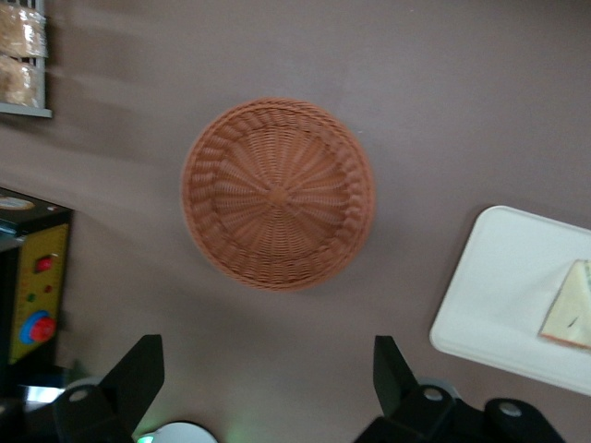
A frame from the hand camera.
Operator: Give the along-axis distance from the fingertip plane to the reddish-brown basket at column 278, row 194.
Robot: 426 mm
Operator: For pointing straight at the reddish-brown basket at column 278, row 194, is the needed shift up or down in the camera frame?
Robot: up
